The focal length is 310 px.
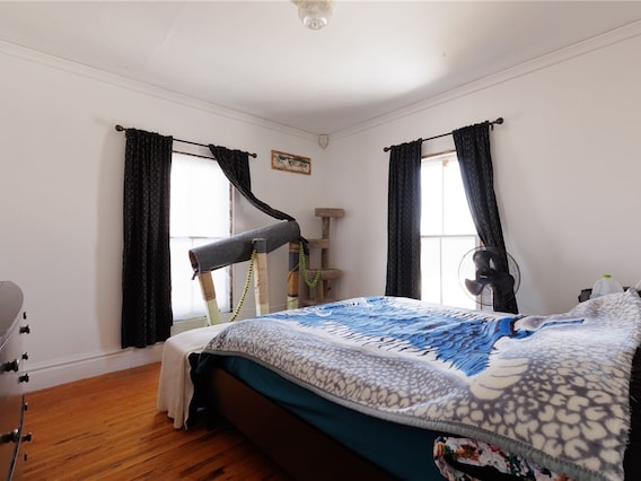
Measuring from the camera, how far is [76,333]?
2626mm

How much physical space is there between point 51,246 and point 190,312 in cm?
126

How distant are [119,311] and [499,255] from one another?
3.28 metres

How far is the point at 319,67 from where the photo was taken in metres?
2.65

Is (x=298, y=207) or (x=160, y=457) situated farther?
(x=298, y=207)

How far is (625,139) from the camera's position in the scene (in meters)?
2.16

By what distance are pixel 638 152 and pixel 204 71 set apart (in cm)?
335

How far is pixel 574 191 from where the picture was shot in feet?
7.78

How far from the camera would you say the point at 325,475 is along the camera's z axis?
1.15m

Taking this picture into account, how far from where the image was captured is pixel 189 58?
8.36 ft

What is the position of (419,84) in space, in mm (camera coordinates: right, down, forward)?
(928, -1468, 2940)

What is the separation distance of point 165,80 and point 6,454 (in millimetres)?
2939

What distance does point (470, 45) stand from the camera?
7.74 feet

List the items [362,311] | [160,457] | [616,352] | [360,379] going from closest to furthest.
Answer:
1. [616,352]
2. [360,379]
3. [160,457]
4. [362,311]

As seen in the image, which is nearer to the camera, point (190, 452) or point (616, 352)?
point (616, 352)

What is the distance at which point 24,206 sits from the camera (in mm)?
2430

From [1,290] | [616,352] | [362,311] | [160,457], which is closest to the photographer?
[616,352]

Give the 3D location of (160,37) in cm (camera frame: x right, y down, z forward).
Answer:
(-116, -147, 230)

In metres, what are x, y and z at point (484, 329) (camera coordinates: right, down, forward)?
(0.82, 0.44, 1.57)

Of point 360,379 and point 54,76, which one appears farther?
point 54,76

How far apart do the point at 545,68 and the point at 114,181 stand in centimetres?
376

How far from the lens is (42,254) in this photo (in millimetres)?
2499

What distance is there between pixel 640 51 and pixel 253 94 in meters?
3.05
